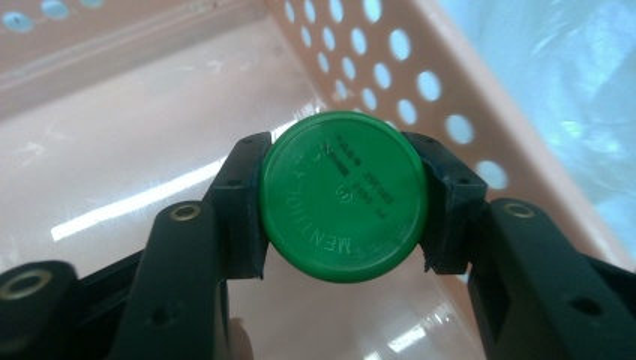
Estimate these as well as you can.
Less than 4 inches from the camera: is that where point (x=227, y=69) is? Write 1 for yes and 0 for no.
0
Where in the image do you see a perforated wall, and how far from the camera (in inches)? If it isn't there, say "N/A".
(x=419, y=68), 4 inches
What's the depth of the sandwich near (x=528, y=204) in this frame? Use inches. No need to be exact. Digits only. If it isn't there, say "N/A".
N/A
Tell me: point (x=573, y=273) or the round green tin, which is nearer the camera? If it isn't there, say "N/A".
point (x=573, y=273)
